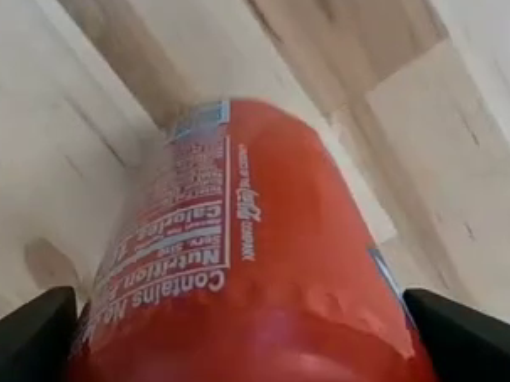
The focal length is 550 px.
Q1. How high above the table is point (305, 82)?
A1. Its height is 0.0 centimeters.

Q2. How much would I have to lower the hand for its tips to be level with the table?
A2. The tips are 7.9 centimeters up.

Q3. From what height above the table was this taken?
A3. It's 17.1 centimeters up.

